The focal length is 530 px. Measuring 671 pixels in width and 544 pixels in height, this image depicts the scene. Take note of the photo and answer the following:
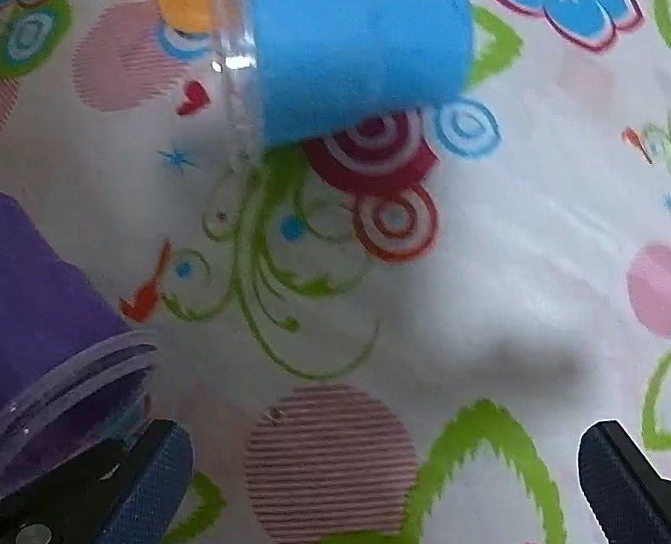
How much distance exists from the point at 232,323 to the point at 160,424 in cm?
7.3

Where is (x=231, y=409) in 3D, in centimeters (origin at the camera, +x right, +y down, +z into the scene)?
(-3.6, 4.7, 17.4)

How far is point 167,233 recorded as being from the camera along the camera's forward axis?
0.620 ft

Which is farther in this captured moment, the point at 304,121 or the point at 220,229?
the point at 220,229

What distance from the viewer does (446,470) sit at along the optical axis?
16.6cm

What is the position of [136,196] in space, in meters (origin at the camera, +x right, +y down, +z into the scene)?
(-0.077, -0.029, 0.193)

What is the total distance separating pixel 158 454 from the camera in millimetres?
100

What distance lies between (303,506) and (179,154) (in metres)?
0.138

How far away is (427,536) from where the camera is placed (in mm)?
161

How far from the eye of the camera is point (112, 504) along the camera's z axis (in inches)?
3.24

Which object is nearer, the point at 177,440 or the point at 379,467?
the point at 177,440

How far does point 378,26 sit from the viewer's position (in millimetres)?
143

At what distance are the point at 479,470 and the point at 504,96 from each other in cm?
14.3

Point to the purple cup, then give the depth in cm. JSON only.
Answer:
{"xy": [21, 332], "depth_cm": 10.8}

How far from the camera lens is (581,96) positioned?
19.6cm

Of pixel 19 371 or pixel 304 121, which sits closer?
pixel 19 371

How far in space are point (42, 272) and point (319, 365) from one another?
9.4cm

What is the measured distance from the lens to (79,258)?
0.188m
